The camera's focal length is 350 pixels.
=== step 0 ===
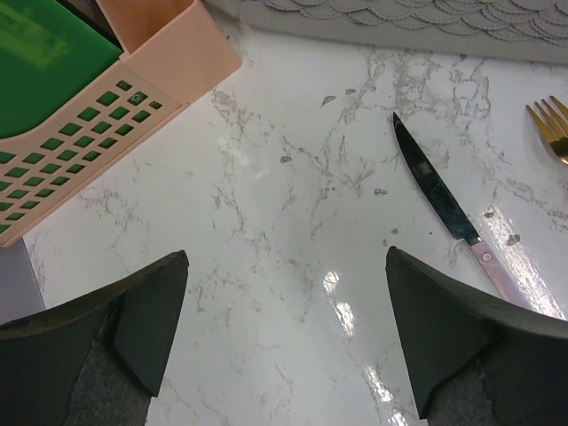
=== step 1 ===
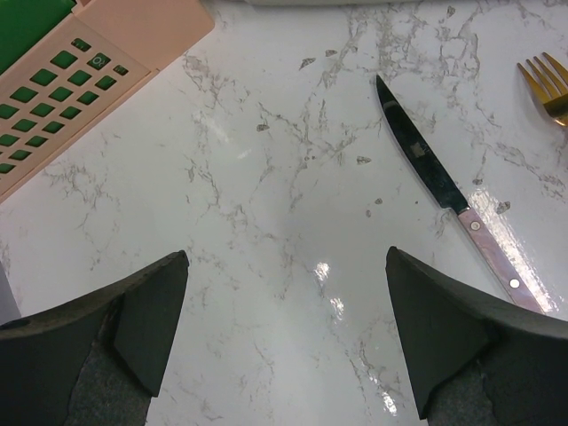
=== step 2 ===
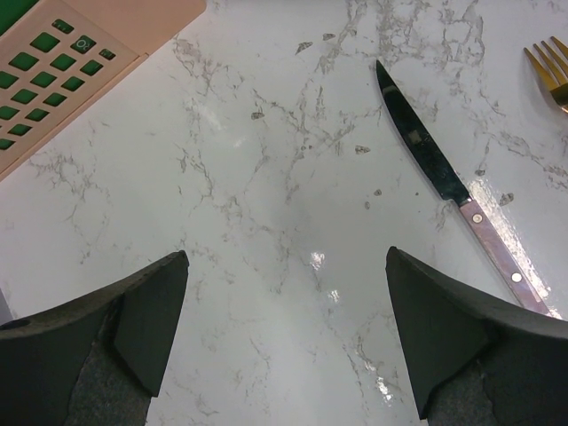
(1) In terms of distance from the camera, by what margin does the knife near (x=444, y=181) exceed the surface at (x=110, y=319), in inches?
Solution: The range offset of the knife near (x=444, y=181) beyond the surface at (x=110, y=319) is 6.1 in.
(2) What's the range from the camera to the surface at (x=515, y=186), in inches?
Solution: Looking through the camera, the surface at (x=515, y=186) is about 9.3 in away.
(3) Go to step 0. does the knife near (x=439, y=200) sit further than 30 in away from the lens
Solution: No
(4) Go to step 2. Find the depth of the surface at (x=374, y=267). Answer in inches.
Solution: The picture puts the surface at (x=374, y=267) at a depth of 10.0 in.
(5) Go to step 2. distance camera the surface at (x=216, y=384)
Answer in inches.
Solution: In camera coordinates, the surface at (x=216, y=384) has a depth of 11.0 in.
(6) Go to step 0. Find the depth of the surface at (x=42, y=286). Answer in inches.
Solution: The z-distance from the camera to the surface at (x=42, y=286) is 14.0 in.
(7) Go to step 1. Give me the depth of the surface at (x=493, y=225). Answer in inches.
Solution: The distance between the lens and the surface at (x=493, y=225) is 9.7 in.
